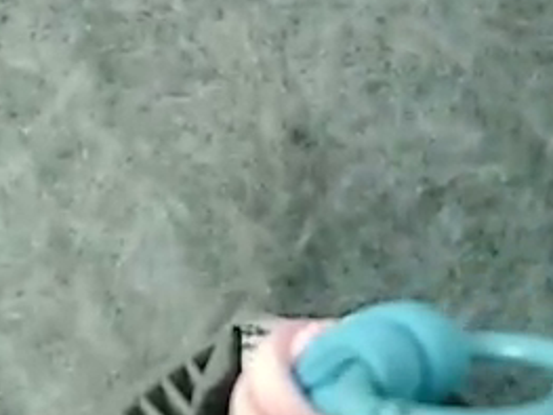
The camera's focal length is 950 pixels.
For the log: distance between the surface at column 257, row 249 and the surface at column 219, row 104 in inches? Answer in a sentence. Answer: The surface at column 257, row 249 and the surface at column 219, row 104 sit about 1.0 inches from each other.
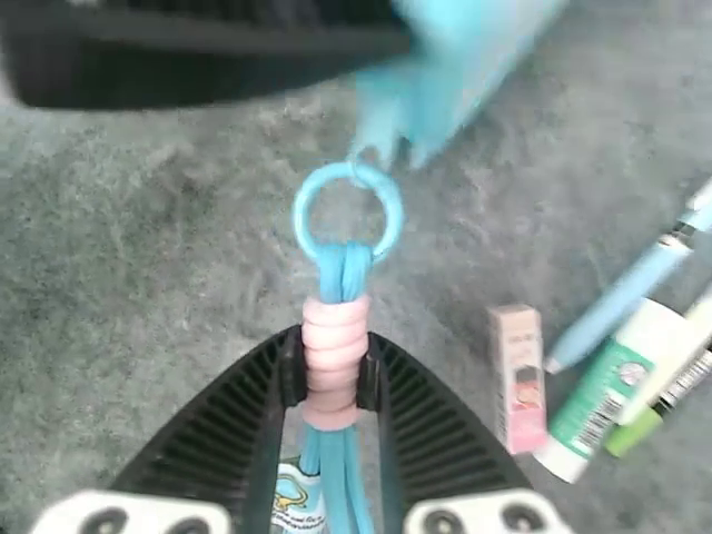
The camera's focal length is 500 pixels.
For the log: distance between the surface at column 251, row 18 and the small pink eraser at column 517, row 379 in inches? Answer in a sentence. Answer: The surface at column 251, row 18 and the small pink eraser at column 517, row 379 sit about 6.6 inches from each other.
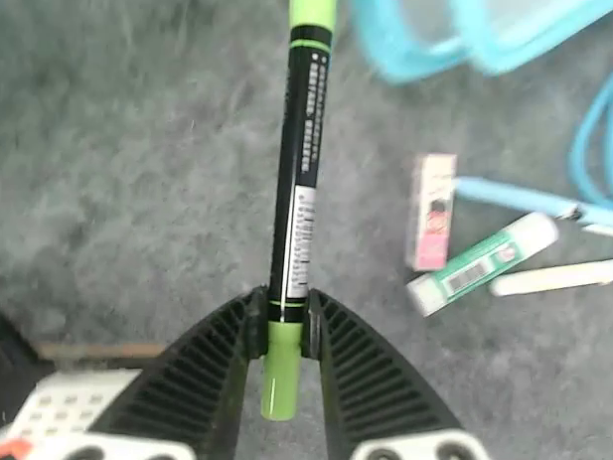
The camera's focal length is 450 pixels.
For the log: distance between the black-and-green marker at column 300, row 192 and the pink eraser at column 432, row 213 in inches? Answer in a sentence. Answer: The black-and-green marker at column 300, row 192 and the pink eraser at column 432, row 213 sit about 4.7 inches from each other.
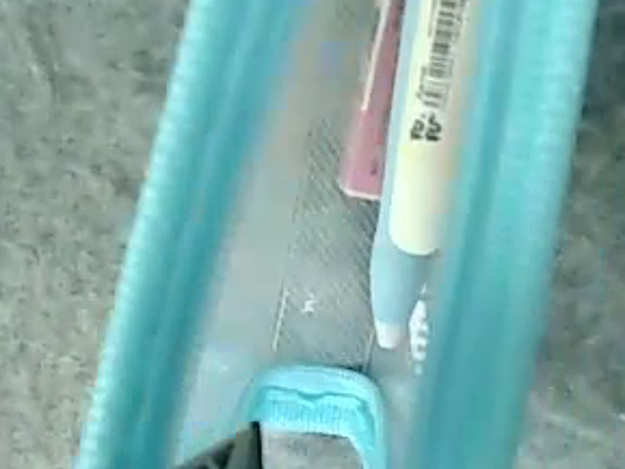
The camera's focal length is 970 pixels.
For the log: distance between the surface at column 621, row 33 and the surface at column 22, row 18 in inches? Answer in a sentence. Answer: The surface at column 621, row 33 and the surface at column 22, row 18 sit about 5.7 inches from each other.
